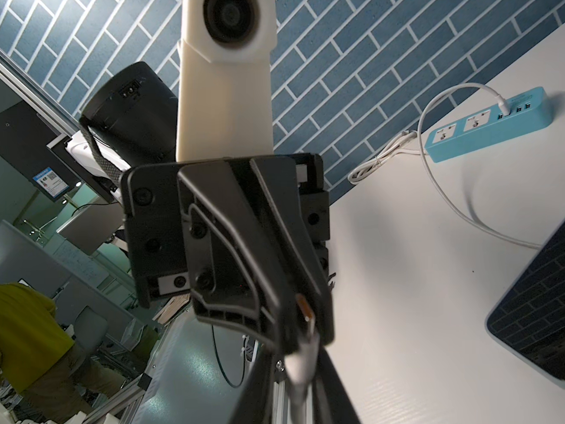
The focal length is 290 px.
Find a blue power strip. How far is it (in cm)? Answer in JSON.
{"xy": [485, 128], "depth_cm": 40.9}
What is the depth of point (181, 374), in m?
0.604
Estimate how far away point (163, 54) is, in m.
0.609
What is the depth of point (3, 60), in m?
0.649
